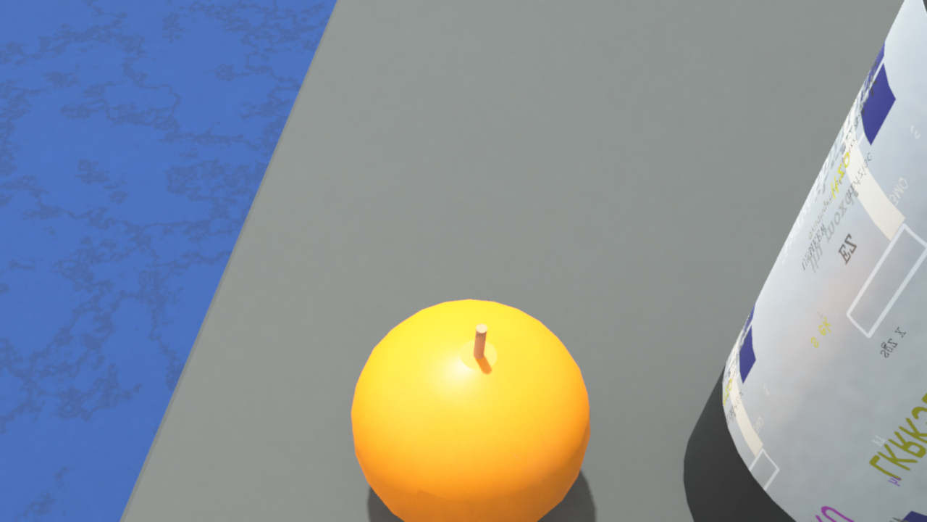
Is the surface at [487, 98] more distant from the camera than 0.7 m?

no

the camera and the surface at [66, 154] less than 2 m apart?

yes

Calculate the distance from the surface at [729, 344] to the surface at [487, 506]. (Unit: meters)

0.117

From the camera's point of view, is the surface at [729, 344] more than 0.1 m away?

yes

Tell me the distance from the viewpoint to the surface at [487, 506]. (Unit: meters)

0.196

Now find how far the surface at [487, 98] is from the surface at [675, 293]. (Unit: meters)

0.117

